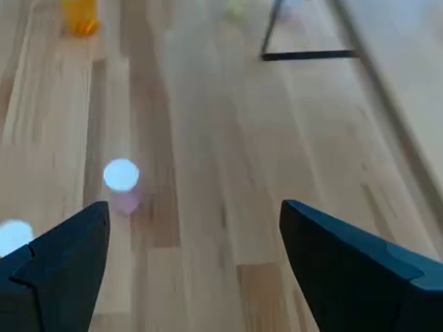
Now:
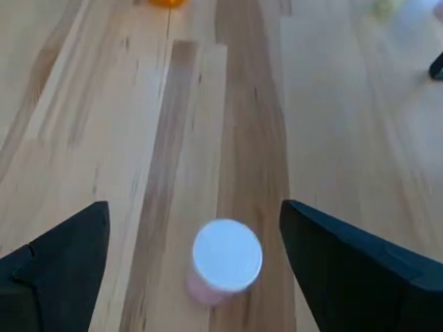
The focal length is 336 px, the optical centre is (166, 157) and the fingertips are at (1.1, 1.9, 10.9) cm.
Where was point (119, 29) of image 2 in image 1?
[53, 57]
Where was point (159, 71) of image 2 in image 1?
[85, 85]
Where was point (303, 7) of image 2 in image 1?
[180, 21]
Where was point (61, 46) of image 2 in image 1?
[15, 74]
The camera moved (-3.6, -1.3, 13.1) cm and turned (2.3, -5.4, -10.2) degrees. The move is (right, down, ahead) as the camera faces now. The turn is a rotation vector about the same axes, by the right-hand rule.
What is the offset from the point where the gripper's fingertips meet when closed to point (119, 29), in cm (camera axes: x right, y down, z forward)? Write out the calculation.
In image 1: (53, 57)
Lens distortion: small
Corrected for the turn = (53, 57) rotated by (-2.3, 5.4, 10.2) degrees = (106, 59)
Shift in y = 59 - 29 = 30 px
Pixels from centre = 59 - 157 = -98 px
Depth = (focal length × move down - pixels from centre × move ahead) / shift = (336 × (-1.3) - (-98) × 13.1) / 30 = (-436.8 - (-1283.8)) / 30 = 847 / 30 = 28.2 cm
Right of the camera = (x - centre x) × depth / focal length = (119 - 166) × 28.2 / 336 = -3.9 cm
Down from the camera = (y - centre y) × depth / focal length = (29 - 157) × 28.2 / 336 = -10.7 cm
Offset = (right, down, depth) - fingertips = (-3.9, -10.7, 28.2) - (1.1, 1.9, 10.9) = (-5.0, -12.6, 17.3) cm
Would closing now pinch that exact spot? no
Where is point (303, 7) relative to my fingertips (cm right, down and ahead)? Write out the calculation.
In image 1: (180, 21)
Lens distortion: small
Corrected for the turn = (180, 21) rotated by (-2.3, 5.4, 10.2) degrees = (234, 42)
Shift in x = 234 - 303 = -69 px
Pixels from centre = 234 - 166 = 68 px
Depth = (focal length × move right - pixels from centre × move ahead) / shift = (336 × (-3.6) - 68 × 13.1) / (-69) = (-1209.6 - 890.8) / (-69) = -2100.4 / (-69) = 30.4 cm
Right of the camera ≈ 12.6 cm
Down from the camera ≈ -13.7 cm
Offset = (right, down, depth) - fingertips = (12.6, -13.7, 30.4) - (1.1, 1.9, 10.9) = (11.5, -15.6, 19.5) cm
Would closing now pinch that exact spot? no
